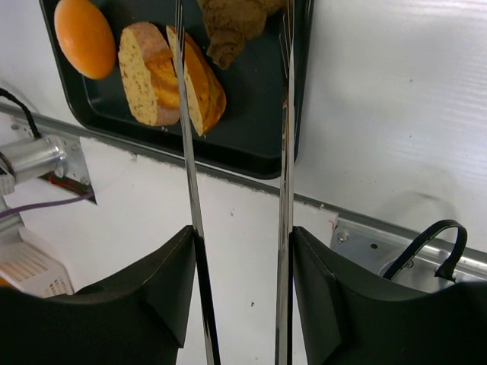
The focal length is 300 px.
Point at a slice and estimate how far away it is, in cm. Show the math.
Pixel: (149, 80)
Opposite edges: (136, 23), (159, 125)
Size in pixels = sqrt((159 - 136)**2 + (125 - 23)**2) = 105 px
Actual size ~ 10.5 cm
Depth = focal length * actual size / size in pixels = 300 * 10.5 / 105 = 30.0 cm
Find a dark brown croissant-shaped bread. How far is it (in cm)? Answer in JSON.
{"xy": [233, 22], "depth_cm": 20.4}
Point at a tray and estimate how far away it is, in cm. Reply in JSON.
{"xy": [242, 144], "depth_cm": 32.3}
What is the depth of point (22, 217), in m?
0.77
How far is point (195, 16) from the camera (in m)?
0.28
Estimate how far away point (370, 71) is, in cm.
23.1
